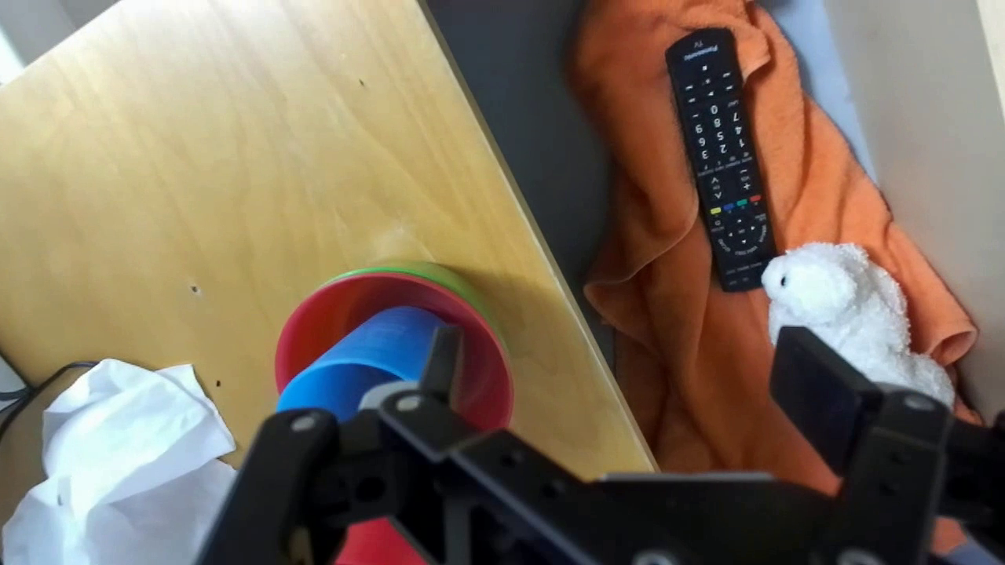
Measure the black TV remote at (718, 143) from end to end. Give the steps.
Physical span ≈ 21.1 cm
Edges: (696, 31), (749, 290)
Span in the image = √((749 - 696)² + (290 - 31)²) = 264 px
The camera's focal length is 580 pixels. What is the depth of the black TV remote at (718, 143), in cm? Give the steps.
Depth = focal length × physical span / span in the image = 580 × 21.1 / 264 = 46.4 cm
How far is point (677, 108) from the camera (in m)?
0.455
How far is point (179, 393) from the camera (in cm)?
35.7
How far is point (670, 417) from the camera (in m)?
0.577
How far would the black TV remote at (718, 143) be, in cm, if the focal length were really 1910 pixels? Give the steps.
Depth = focal length × physical span / span in the image = 1910 × 21.1 / 264 = 152.7 cm
